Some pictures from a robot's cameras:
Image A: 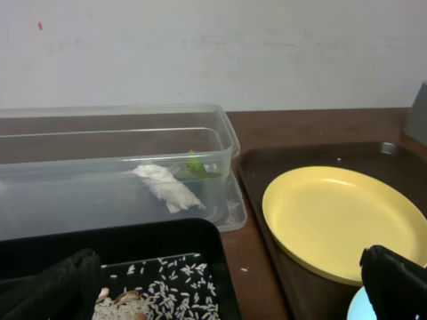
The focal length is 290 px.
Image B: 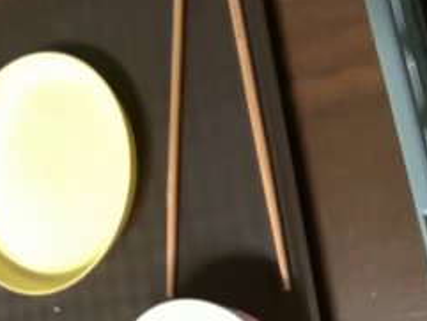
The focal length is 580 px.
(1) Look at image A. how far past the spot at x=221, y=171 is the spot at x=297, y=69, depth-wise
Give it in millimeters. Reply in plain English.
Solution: Roughly 297 millimetres farther from the camera.
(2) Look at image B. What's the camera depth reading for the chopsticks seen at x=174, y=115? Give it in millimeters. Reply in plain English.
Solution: Looks like 408 millimetres.
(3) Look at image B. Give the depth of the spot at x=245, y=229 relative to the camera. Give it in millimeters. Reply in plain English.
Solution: Close to 378 millimetres.
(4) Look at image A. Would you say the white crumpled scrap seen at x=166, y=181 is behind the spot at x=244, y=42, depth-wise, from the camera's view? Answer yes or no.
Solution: No.
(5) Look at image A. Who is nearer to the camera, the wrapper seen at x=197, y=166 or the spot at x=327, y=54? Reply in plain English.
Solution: It's the wrapper seen at x=197, y=166.
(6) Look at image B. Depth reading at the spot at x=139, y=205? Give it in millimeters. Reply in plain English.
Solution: Maybe 420 millimetres.
